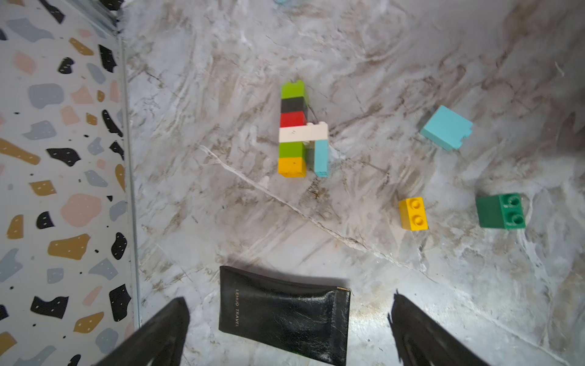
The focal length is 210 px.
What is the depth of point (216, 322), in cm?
30.6
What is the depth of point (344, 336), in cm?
24.8
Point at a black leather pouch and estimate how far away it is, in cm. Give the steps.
Location: (291, 315)
Edges: (220, 304), (347, 328)
Apparent size = sqrt((347 - 220)^2 + (328 - 304)^2) = 129 px
Physical size ≈ 17.0 cm
Depth = focal length * physical size / apparent size = 210 * 17.0 / 129 = 27.7 cm
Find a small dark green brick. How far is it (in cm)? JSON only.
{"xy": [500, 214], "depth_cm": 20.3}
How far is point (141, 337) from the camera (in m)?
0.070
